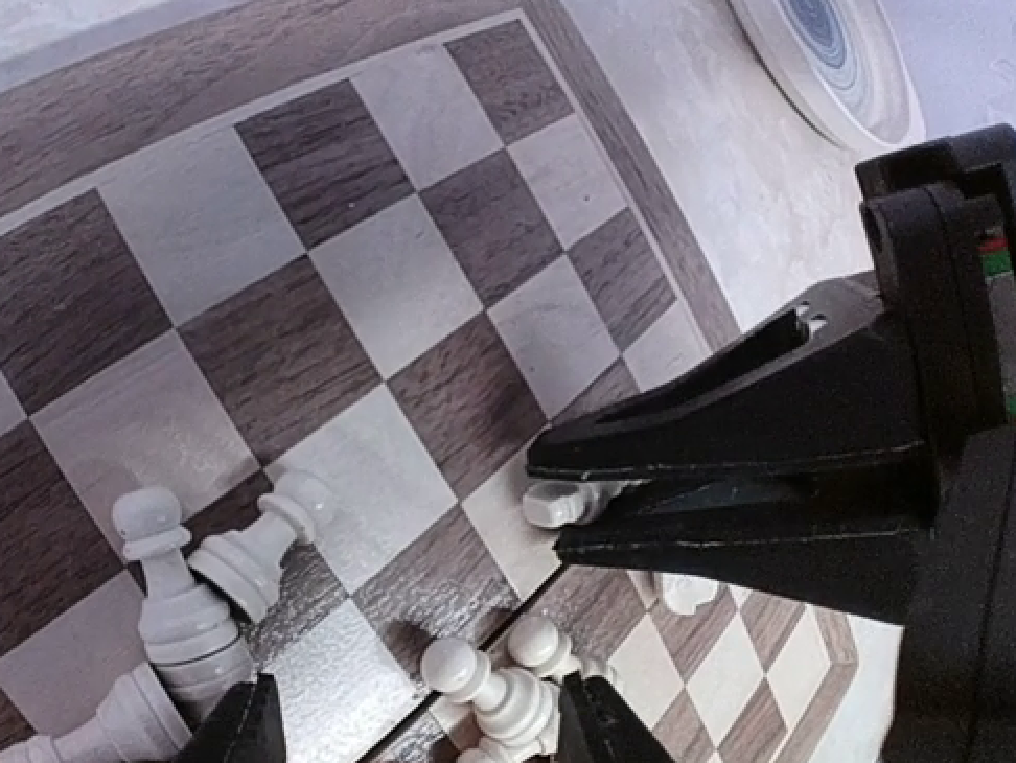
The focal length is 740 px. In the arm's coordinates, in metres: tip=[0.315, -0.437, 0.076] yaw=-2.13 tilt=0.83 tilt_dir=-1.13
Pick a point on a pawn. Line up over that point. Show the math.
Pawn: pixel (237, 561)
Going straight down, the gripper lands at: (418, 714)
Offset right in the image ≈ -0.018 m
Offset up in the image ≈ 0.021 m
Image right, in the arm's axes = (cos(yaw), sin(yaw)) = (cos(-2.13), sin(-2.13)) = (-0.531, -0.848)
Image up, in the arm's axes = (-sin(yaw), cos(yaw)) = (0.848, -0.531)
Move = offset right * image right + offset up * image up = -0.018 * (-0.531, -0.848) + 0.021 * (0.848, -0.531) = (0.027, 0.004) m
New position = tip + move = (0.315, -0.437) + (0.027, 0.004) = (0.342, -0.433) m
Distance to move = sqrt(0.027^2 + 0.004^2) = 0.027 m
Lined up to begin with (within 0.02 m)? 0.027 >= 0.02, so no
